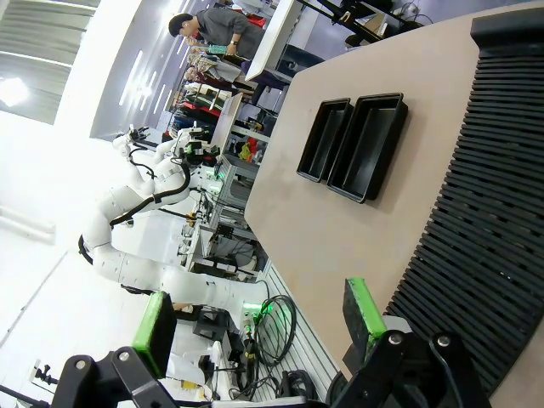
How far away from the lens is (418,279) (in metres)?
0.328

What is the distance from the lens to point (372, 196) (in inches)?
18.62

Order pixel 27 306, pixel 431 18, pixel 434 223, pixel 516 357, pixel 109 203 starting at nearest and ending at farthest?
pixel 516 357, pixel 434 223, pixel 109 203, pixel 431 18, pixel 27 306

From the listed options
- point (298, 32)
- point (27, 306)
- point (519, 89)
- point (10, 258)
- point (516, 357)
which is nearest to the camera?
point (516, 357)

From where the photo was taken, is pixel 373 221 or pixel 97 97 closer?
pixel 373 221

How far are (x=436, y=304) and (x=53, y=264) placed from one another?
458.4cm

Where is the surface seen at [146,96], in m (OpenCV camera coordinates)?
(-2.648, -2.374, 5.776)

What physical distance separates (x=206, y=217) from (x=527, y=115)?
2840 millimetres

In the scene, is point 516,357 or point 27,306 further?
point 27,306

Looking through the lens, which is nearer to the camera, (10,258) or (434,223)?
(434,223)

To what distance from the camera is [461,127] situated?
0.317m

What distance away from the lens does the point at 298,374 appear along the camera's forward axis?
2.460ft

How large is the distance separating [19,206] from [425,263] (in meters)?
5.038

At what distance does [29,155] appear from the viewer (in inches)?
131.05

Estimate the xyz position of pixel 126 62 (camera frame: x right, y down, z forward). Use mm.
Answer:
(-2192, -2200, 3867)

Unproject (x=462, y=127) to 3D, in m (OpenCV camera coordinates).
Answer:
(0.231, -0.100, 0.316)

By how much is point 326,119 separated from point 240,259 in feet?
8.887

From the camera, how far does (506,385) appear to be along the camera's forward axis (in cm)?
19.3

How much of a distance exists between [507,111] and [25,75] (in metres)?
4.865

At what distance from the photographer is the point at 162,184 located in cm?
106.0

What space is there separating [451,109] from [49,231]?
194.55 inches

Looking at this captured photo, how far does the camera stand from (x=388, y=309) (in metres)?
0.357

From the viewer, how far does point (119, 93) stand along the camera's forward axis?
164.85 inches
